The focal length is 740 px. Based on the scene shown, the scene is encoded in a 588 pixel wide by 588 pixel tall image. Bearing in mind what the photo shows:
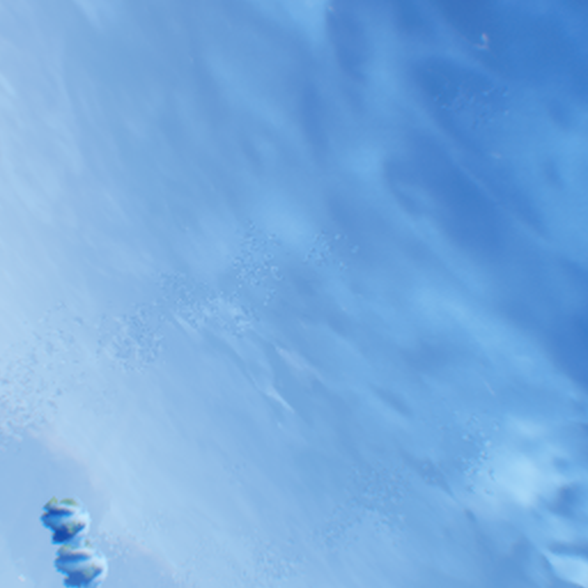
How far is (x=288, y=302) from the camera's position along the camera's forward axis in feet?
60.1

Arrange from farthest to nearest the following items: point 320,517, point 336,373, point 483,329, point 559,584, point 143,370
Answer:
point 143,370 → point 320,517 → point 336,373 → point 559,584 → point 483,329

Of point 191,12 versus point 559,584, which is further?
point 559,584

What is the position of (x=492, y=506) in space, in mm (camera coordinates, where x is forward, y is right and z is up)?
(16432, 4101, -4506)

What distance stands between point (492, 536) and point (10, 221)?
26208mm

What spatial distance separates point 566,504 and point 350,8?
9.84m

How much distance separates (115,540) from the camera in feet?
98.5

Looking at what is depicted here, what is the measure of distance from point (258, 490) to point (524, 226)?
1786cm

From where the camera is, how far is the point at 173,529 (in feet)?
133

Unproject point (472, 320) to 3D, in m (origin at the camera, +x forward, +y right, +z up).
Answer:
(13.82, 3.11, -0.46)

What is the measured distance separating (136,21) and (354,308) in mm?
8353

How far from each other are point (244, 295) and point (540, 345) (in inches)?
349

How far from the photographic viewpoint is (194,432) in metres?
29.2

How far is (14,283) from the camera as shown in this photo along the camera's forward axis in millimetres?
39747

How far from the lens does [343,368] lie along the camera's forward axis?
59.1 feet

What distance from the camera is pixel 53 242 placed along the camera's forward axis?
30324mm

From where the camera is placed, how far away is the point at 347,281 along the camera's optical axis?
16.0 m

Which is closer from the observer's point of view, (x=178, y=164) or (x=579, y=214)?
(x=579, y=214)

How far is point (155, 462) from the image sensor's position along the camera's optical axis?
36.2 m

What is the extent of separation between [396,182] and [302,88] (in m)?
2.54

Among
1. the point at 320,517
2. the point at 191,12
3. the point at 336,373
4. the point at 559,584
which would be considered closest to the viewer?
the point at 191,12

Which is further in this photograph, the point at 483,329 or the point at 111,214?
the point at 111,214

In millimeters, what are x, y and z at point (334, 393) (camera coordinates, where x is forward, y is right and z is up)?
(19011, 903, -2521)
